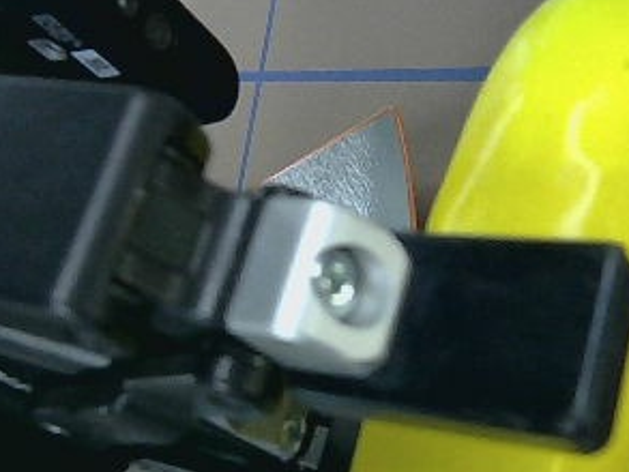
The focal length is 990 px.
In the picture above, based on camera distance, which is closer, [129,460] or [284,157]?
[129,460]

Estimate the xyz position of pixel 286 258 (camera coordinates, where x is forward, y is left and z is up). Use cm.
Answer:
(11.3, 0.3, -0.3)

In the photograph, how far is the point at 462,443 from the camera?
0.414 ft

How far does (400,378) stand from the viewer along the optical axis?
12.0cm

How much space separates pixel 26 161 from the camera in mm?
123

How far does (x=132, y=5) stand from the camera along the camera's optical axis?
236mm

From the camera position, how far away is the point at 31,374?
178 mm

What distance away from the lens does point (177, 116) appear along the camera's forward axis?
0.120 metres

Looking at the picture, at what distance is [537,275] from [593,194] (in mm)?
20

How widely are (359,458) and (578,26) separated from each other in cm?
6.8

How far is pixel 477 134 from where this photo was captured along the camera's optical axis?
143 mm

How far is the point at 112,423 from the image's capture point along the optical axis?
0.150 meters

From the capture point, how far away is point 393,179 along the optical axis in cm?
69.2

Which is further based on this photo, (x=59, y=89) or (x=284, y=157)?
(x=284, y=157)

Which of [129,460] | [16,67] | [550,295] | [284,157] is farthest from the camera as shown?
[284,157]

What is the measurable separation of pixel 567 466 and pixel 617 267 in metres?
0.026

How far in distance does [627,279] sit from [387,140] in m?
0.593

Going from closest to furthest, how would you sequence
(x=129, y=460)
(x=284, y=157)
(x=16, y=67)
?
(x=129, y=460)
(x=16, y=67)
(x=284, y=157)

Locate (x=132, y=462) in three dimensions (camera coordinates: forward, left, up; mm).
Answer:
(214, 39, -49)

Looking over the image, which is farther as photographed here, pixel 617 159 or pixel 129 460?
pixel 129 460

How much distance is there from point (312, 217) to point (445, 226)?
3.2 cm

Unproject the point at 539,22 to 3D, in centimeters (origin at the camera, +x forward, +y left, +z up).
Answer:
(14.6, -3.3, 3.1)

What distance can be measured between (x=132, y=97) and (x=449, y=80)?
0.647 m
